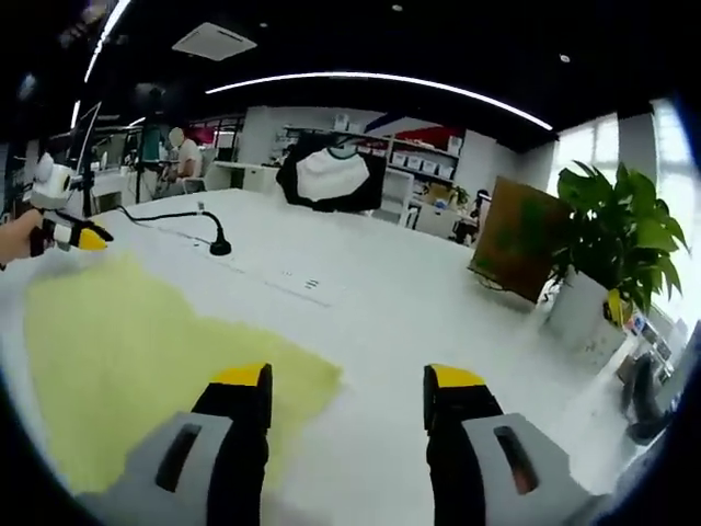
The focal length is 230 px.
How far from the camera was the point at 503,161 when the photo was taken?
12.262ft

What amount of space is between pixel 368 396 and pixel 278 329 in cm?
10.8

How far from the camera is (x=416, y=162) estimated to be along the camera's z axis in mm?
4283

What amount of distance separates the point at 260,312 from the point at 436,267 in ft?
1.263

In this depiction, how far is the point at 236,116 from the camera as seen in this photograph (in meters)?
5.010

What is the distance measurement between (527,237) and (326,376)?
517 millimetres

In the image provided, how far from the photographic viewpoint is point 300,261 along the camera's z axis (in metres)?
0.374

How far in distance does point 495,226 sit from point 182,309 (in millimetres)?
616

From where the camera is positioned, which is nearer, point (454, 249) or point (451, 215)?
point (454, 249)

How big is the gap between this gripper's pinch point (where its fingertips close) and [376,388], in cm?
6.7

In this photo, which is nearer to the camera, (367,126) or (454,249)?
(454,249)

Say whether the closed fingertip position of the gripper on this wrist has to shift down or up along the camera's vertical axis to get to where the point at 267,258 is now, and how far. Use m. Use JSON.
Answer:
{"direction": "up", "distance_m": 0.062}

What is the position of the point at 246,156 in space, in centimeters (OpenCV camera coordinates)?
(-278.5, -292.1, 546.5)

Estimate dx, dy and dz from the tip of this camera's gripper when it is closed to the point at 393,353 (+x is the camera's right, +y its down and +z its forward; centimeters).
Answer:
(3.4, 3.6, 8.9)

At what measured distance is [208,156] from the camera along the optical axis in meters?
1.905

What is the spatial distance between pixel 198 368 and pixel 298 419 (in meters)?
0.085

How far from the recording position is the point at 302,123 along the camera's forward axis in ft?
16.093

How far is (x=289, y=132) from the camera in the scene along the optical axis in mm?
5053

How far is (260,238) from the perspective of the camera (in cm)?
43.5

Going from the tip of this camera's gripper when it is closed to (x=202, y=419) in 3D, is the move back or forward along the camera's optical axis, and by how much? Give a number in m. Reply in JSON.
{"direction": "back", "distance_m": 0.075}

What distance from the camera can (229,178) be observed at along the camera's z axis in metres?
3.584

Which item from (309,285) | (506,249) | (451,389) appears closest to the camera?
(451,389)

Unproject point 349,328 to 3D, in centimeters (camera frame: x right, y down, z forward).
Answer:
(0.2, 7.1, 24.1)

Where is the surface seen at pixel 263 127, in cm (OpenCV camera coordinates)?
(-226.1, -359.4, 513.2)

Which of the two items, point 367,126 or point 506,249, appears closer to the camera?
point 506,249

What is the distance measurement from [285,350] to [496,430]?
0.179m

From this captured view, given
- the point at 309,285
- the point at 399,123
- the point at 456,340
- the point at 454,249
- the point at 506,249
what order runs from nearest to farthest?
the point at 456,340
the point at 309,285
the point at 506,249
the point at 454,249
the point at 399,123
